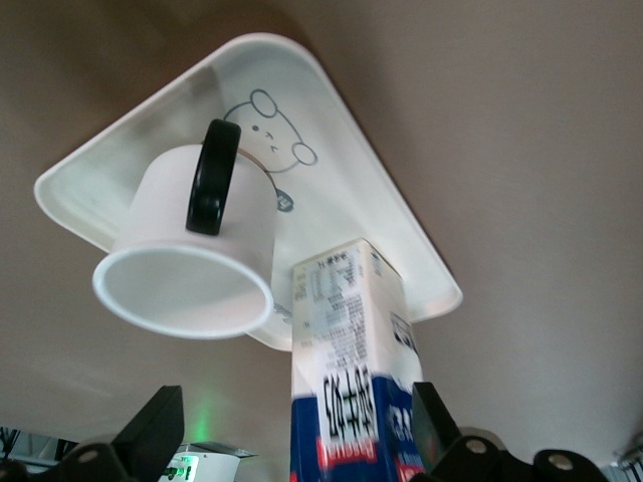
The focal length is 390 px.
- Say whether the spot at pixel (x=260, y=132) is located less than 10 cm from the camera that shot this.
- no
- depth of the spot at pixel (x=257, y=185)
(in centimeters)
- 23.7 cm
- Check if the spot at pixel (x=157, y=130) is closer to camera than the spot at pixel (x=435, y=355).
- yes
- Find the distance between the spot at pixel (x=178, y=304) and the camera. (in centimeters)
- 24.3 cm
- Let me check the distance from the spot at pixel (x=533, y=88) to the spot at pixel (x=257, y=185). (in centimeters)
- 16.6 cm
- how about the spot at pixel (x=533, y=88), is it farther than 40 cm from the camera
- no
